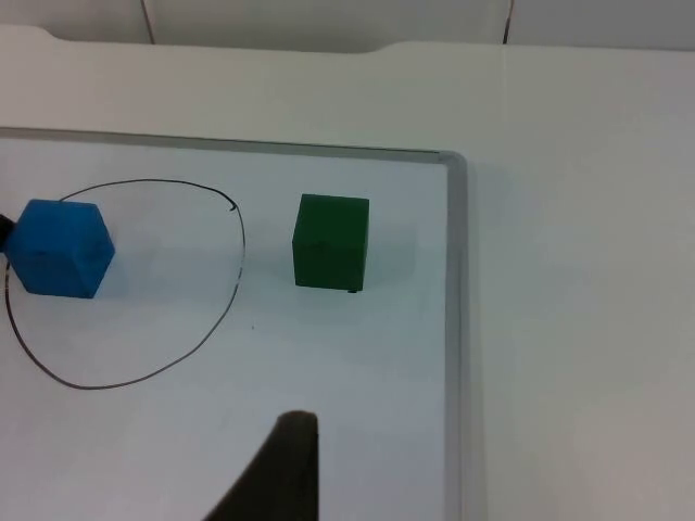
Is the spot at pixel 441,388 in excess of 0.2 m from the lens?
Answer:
yep
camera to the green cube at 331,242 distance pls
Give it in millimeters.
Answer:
Around 449 mm.
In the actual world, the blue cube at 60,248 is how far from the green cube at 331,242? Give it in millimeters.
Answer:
I get 181 mm.
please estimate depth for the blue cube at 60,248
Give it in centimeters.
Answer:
I'd estimate 44.5 cm.
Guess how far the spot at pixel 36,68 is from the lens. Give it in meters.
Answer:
About 0.695 m from the camera.
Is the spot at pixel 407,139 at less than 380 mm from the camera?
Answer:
nope
